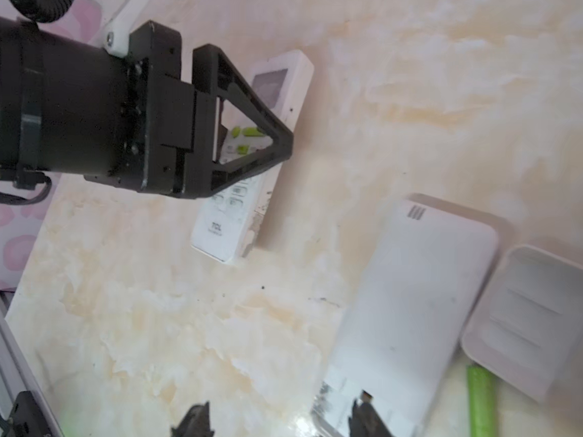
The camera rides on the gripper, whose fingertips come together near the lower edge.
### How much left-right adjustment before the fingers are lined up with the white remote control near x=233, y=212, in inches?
1.0 in to the left, approximately.

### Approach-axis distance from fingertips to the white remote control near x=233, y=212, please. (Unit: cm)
The white remote control near x=233, y=212 is 14.2 cm ahead.

